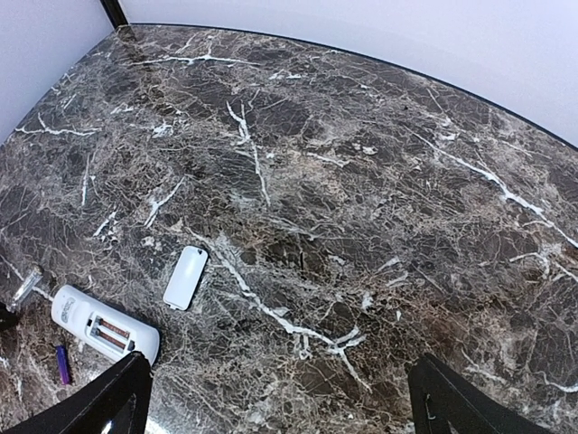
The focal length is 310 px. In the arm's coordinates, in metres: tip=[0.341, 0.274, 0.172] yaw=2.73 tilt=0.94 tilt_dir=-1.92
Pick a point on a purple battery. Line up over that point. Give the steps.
Purple battery: pixel (60, 352)
Spot straight below the gripper: (300, 371)
Offset right in the picture ≈ -0.247 m
Offset up in the picture ≈ -0.005 m (as if seen from straight overhead; perspective puts the point's pixel above the landing spot)
Picture right, in the arm's axes = (cos(yaw), sin(yaw)) = (cos(2.73), sin(2.73)) = (-0.916, 0.400)
Picture up, in the arm's axes = (-sin(yaw), cos(yaw)) = (-0.400, -0.916)
Move = offset right × picture right + offset up × picture up = -0.247 × (-0.916, 0.400) + (-0.005) × (-0.400, -0.916) = (0.228, -0.094) m
Target = tip + move = (0.341, 0.274) + (0.228, -0.094) = (0.569, 0.180) m
Length of the move = √(0.228² + (-0.094)²) = 0.247 m
Lined up before moving (within 0.02 m)? 0.247 ≥ 0.02, so no
